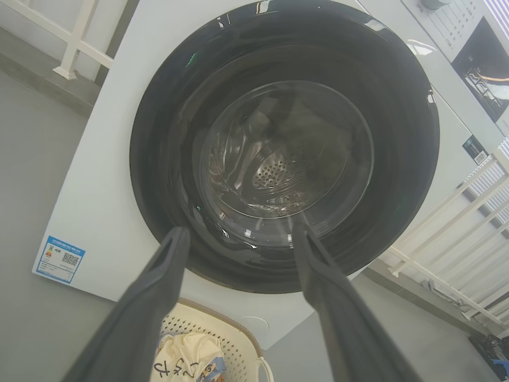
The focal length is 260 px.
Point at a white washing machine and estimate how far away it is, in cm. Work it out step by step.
Position in the image: (270, 118)
Edges: (103, 86), (441, 199)
Apparent size = √((441 - 103)² + (199 - 86)²) = 356 px
True size ≈ 61.4 cm
Distance from the camera = focal length × true size / apparent size = 260 × 61.4 / 356 = 44.8 cm
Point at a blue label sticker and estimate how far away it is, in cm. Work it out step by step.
Position in the image: (62, 255)
Edges: (42, 253), (77, 267)
Apparent size = √((77 - 42)² + (267 - 253)²) = 38 px
True size ≈ 6.8 cm
Distance from the camera = focal length × true size / apparent size = 260 × 6.8 / 38 = 46.5 cm
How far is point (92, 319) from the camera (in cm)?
53.3
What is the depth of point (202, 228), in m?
0.46
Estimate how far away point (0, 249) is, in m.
0.53
